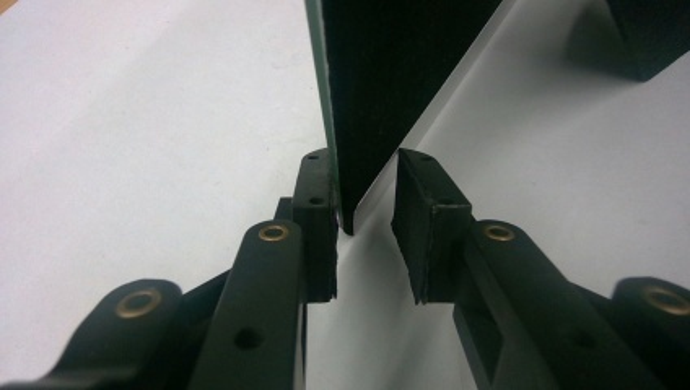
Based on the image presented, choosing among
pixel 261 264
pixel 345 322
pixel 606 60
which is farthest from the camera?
pixel 606 60

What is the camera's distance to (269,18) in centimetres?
18.5

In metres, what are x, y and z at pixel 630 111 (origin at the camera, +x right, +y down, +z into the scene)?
(0.099, -0.029, 0.120)

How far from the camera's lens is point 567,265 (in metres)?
0.10

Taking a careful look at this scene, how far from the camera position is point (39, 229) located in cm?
15.0

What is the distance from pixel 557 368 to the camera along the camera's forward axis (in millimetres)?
46

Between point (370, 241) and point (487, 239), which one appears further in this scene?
point (370, 241)

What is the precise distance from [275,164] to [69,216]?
0.09 meters

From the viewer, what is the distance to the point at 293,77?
16.1 centimetres

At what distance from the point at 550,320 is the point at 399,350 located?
57 mm

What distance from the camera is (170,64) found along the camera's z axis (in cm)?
18.4

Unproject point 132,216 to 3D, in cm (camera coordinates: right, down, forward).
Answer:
(-8.6, 0.9, 14.3)

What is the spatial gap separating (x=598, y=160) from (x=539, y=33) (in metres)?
0.06

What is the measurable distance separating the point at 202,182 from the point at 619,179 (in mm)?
149

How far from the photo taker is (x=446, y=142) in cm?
13.0

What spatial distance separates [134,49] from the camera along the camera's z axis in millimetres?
197

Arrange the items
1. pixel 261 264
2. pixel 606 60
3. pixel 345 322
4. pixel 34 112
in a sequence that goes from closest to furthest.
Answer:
pixel 261 264, pixel 345 322, pixel 606 60, pixel 34 112

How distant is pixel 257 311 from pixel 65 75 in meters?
0.22

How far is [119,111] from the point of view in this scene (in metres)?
0.17

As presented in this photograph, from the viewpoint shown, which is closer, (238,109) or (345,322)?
(345,322)

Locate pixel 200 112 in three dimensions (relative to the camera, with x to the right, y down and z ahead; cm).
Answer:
(-6.6, -3.8, 16.2)

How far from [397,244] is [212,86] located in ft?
0.39

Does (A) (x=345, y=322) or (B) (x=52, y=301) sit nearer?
(A) (x=345, y=322)
